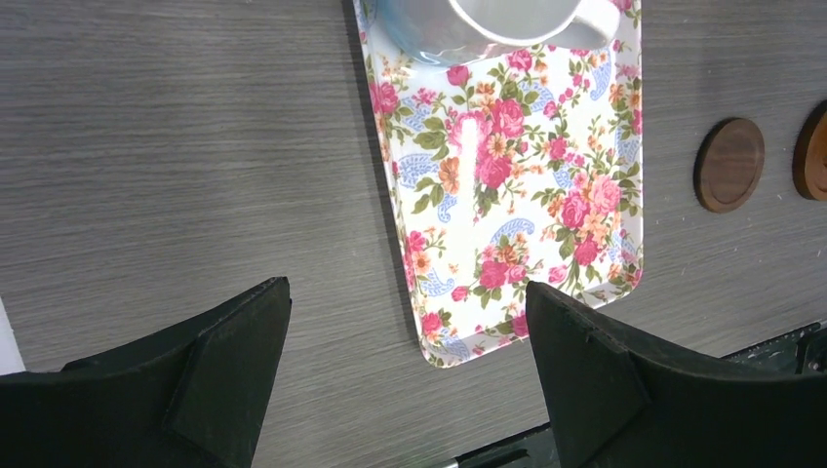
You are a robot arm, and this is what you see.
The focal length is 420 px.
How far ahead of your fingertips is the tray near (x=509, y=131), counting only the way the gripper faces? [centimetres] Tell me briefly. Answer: 17.0 cm forward.
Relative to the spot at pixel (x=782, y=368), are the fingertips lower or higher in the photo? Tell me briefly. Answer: In the photo, the fingertips appear higher than the spot at pixel (x=782, y=368).
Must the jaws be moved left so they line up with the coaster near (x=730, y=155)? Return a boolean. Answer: False
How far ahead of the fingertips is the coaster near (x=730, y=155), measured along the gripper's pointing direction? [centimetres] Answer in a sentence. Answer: It's 23.0 cm.
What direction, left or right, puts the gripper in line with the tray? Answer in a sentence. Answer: That's right.
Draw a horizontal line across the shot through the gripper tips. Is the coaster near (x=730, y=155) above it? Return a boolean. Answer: True.
